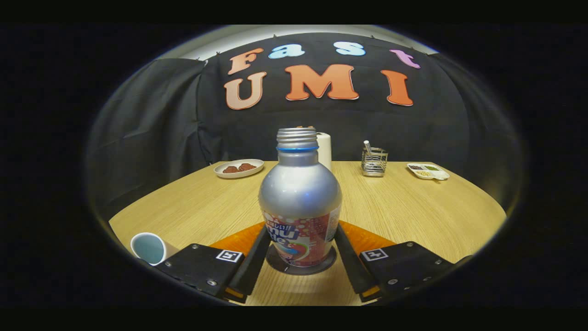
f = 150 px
From the camera's point of view, is the white roll near column 325, row 149 or point column 207, row 218 farther away?
The white roll near column 325, row 149.
From the camera's point of view, is the round wooden table near column 413, row 211 or the silver metal bottle near column 299, row 202 farther away?
The round wooden table.
From the camera's point of view, is point column 364, row 220 or the orange mat near column 367, row 239 farther away?
Point column 364, row 220.
From the camera's point of view, is point column 350, row 213 or point column 342, row 155 farther away?
Point column 342, row 155.
